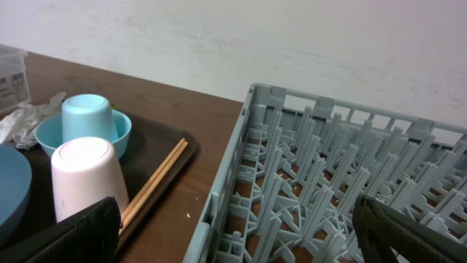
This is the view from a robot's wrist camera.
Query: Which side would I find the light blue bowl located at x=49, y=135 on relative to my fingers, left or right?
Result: Left.
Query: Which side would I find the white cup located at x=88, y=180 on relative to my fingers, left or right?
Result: Left.
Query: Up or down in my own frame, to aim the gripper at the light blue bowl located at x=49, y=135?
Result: Down.
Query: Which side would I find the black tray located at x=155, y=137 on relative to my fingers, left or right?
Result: Left.
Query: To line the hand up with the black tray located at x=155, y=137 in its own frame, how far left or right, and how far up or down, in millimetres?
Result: 136 mm left, 113 mm down.
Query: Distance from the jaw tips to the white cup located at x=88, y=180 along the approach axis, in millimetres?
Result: 107 mm.
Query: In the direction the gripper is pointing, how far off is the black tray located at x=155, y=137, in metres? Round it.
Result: 0.30 m.
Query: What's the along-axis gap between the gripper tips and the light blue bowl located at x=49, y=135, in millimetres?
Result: 209 mm.
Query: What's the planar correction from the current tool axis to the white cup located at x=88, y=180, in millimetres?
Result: 133 mm left, 62 mm down.
